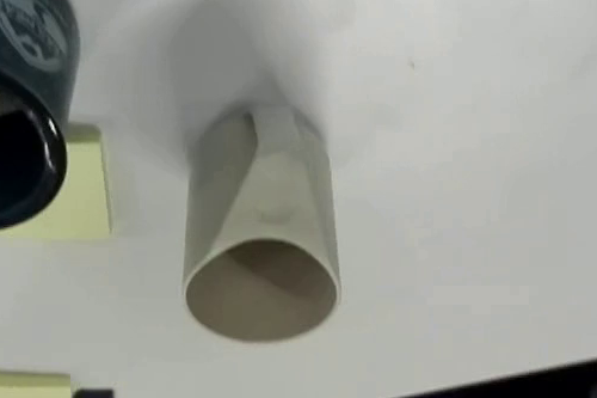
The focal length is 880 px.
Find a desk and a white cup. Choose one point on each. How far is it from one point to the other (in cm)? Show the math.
Desk: at (557, 163), depth ≈ 49.5 cm
White cup: at (262, 213), depth ≈ 40.6 cm
Difference in the image plane ≈ 17.8 cm
Depth difference = 49.5 − 40.6 = 8.9 cm
Straight-line distance = √(difference in the image plane² + depth difference²) = √(17.8² + 8.9²) = 19.9 cm
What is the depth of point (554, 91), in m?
0.46
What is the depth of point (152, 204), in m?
0.53
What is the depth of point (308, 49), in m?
0.44
